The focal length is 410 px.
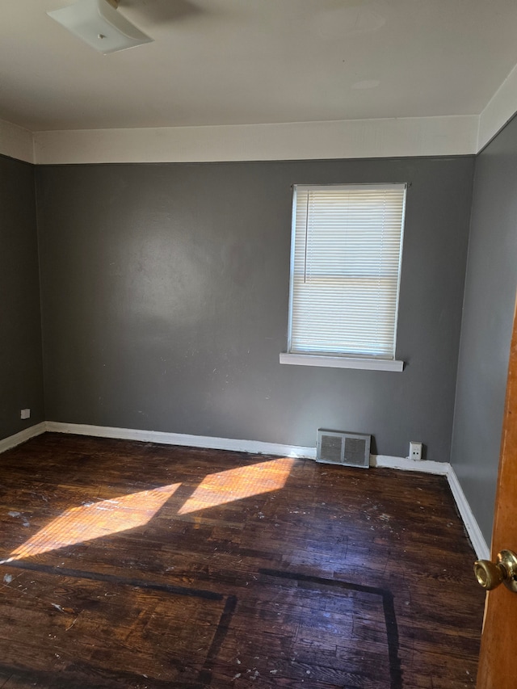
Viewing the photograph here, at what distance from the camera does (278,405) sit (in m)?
3.44

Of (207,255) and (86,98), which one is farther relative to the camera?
(207,255)

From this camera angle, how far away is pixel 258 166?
3207 millimetres

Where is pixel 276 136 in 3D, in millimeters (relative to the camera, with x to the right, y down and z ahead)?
(138, -1580, 3125)

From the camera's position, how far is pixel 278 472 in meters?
3.17

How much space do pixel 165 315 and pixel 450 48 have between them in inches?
103

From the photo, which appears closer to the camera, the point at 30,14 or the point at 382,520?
the point at 30,14

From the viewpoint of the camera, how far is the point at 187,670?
61.5 inches

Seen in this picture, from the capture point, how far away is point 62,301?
3.69m

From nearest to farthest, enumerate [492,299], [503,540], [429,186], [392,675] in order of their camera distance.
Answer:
1. [503,540]
2. [392,675]
3. [492,299]
4. [429,186]

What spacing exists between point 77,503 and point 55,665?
1.21m

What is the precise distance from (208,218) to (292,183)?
724mm

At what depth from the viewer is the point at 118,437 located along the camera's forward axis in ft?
12.4

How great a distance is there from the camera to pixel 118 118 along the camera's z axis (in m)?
3.09

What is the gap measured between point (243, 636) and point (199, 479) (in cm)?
140

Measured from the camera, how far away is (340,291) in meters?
3.23

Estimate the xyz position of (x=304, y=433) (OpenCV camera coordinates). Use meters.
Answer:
(0.39, 0.74, 3.42)

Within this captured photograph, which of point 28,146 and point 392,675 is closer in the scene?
point 392,675

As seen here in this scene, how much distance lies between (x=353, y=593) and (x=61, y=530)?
1.66 m

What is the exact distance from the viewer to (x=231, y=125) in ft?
10.4

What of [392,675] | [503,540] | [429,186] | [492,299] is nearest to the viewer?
[503,540]

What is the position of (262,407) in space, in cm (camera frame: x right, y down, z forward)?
(3, 53, 347)

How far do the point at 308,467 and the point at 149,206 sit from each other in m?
2.51
